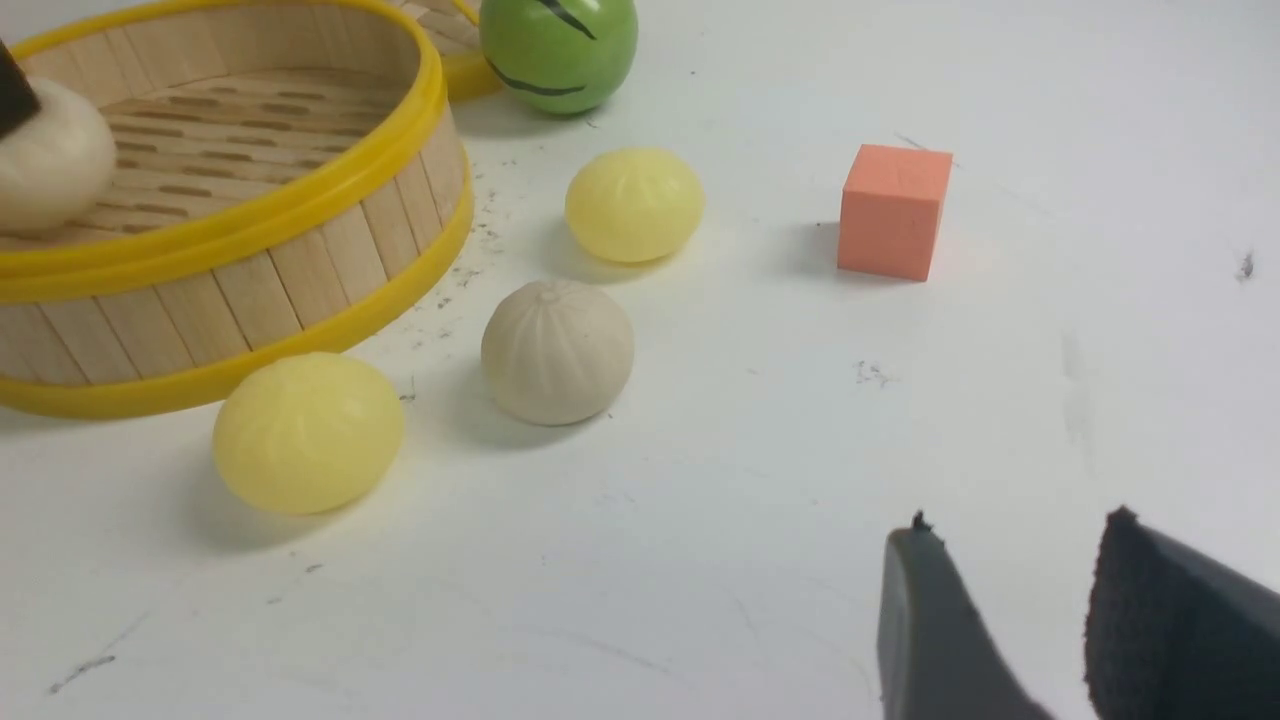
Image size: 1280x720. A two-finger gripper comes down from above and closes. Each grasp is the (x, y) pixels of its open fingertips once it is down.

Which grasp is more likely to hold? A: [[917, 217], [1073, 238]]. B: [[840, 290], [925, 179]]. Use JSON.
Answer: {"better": "B", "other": "finger_hits_object"}

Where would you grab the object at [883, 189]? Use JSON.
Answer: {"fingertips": [[818, 223], [967, 243]]}

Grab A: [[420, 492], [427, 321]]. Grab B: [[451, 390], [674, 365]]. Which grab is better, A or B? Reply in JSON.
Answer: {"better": "B", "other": "misses"}

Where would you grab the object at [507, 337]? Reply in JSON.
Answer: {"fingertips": [[461, 393], [664, 362]]}

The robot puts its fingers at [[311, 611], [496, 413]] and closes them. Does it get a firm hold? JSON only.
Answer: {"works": false, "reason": "misses"}

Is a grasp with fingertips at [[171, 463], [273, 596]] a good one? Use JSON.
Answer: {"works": false, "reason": "slips"}

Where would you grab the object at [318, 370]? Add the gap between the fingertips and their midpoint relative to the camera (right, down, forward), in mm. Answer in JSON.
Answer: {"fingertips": [[200, 515], [436, 402]], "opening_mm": 78, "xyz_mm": [-108, 26, 292]}

